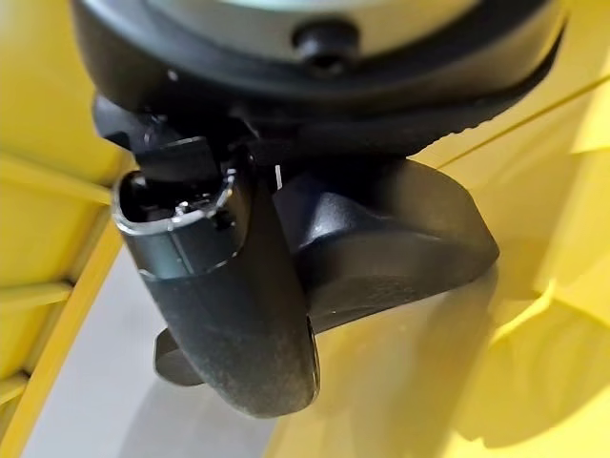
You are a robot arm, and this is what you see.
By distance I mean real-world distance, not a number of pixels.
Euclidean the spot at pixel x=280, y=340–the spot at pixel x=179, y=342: 0.02 m
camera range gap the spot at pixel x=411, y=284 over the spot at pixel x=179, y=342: 0.04 m
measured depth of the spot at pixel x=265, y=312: 0.06 m
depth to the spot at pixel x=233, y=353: 0.07 m
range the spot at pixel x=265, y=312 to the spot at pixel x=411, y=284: 0.06 m
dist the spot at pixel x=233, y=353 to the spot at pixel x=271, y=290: 0.02 m
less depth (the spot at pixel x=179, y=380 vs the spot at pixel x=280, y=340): the spot at pixel x=280, y=340
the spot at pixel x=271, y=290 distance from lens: 0.06 m
